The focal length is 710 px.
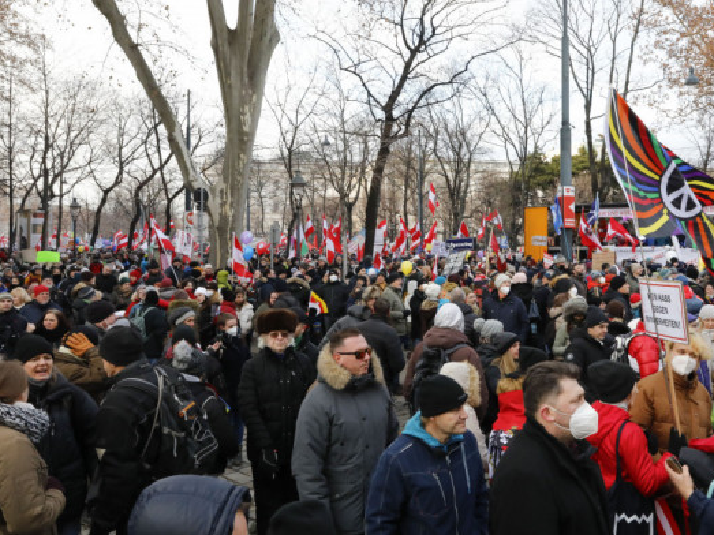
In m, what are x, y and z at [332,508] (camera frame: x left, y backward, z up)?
(0.14, -4.17, -1.40)

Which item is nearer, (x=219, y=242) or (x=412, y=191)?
(x=219, y=242)

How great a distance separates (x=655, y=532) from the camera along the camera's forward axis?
367 cm

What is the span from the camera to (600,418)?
3593 mm

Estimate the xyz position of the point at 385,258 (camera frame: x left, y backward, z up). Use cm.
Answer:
(-115, -2831, 35)

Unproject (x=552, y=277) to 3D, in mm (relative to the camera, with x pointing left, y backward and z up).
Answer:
(-3706, -13360, -194)

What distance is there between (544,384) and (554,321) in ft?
19.7

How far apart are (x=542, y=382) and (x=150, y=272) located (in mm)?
12597

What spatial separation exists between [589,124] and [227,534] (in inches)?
1298

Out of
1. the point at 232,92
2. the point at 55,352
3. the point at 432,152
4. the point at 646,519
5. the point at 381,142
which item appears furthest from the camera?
the point at 432,152

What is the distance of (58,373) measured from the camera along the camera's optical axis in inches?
178

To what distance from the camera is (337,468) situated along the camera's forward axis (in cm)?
411

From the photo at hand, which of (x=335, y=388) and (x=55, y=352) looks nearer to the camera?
(x=335, y=388)

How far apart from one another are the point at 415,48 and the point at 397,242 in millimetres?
8889

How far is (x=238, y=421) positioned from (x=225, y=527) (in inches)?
222

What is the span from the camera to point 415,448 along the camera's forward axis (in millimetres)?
3324

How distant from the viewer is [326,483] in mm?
4127

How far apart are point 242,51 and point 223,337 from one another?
36.0ft

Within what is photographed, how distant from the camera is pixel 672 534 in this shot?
3684 millimetres

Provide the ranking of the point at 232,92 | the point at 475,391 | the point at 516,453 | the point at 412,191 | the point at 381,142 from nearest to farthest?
the point at 516,453 < the point at 475,391 < the point at 232,92 < the point at 381,142 < the point at 412,191

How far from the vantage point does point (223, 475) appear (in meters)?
7.06

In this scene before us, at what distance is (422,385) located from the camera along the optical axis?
3.34 metres

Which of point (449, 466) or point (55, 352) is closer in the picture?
point (449, 466)
